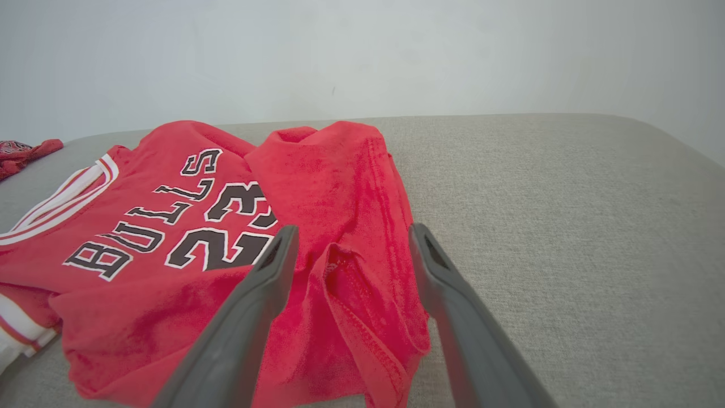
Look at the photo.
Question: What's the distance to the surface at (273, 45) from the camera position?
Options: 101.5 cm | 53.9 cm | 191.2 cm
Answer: 53.9 cm

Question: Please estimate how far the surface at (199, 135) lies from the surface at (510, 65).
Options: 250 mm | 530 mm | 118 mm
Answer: 530 mm

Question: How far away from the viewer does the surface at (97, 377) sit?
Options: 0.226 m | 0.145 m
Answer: 0.145 m

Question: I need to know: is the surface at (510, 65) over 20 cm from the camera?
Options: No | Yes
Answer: Yes

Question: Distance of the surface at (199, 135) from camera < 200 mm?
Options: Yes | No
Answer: No

